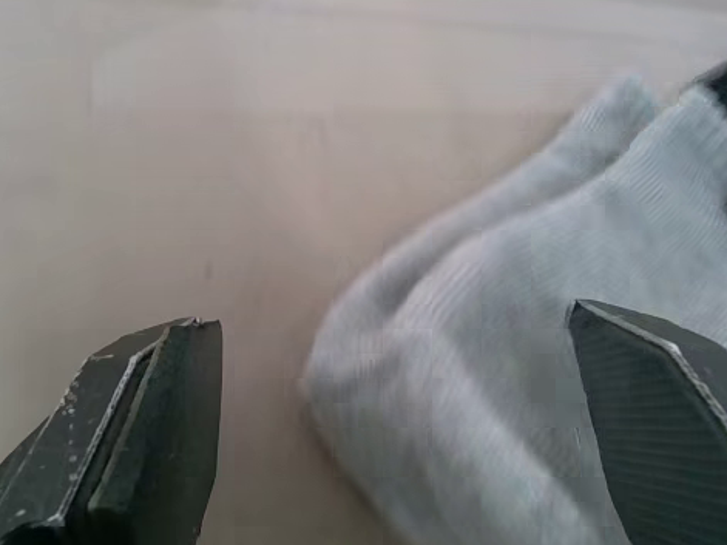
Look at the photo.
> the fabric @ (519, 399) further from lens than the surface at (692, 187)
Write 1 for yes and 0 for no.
0
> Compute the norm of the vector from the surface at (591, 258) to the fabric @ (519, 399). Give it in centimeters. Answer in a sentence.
Taking depth into account, the surface at (591, 258) and the fabric @ (519, 399) are 3.9 centimeters apart.
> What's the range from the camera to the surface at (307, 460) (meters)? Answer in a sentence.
The range from the camera to the surface at (307, 460) is 0.104 meters.
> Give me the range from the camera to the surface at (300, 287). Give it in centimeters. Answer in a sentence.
The range from the camera to the surface at (300, 287) is 12.4 centimeters.
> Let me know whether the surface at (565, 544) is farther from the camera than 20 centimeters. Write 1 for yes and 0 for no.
0
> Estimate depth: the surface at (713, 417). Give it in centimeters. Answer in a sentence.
The surface at (713, 417) appears at a camera distance of 6.5 centimeters.
